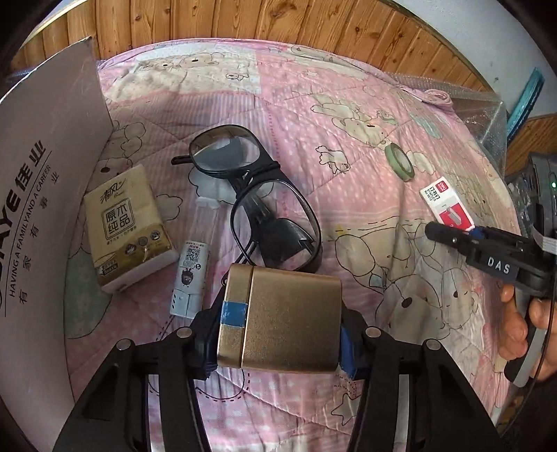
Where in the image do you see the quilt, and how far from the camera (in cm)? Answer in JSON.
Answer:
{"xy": [348, 115], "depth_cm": 24.6}

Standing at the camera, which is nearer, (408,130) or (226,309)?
(226,309)

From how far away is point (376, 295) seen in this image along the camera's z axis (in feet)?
0.47

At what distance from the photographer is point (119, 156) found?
152 millimetres

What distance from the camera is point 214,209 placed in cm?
14.8

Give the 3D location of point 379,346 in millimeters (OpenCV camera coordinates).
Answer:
(39, 42, 67)

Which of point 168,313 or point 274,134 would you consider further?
point 274,134

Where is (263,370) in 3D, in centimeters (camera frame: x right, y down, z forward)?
(-0.6, 5.5, 7.5)

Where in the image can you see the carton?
(45, 194)

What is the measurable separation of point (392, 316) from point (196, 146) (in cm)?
20.6

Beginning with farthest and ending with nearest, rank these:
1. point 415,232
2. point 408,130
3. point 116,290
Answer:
point 408,130 > point 415,232 > point 116,290

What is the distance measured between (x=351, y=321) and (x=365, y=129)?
24.9 centimetres

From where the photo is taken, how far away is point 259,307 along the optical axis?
8.4 cm

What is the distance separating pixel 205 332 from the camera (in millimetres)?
76

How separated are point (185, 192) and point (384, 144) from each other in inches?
9.40

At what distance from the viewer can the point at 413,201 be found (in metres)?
0.20

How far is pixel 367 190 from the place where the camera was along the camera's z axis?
0.19 metres

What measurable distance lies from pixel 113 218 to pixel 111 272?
35 millimetres

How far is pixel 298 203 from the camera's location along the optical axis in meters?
0.17
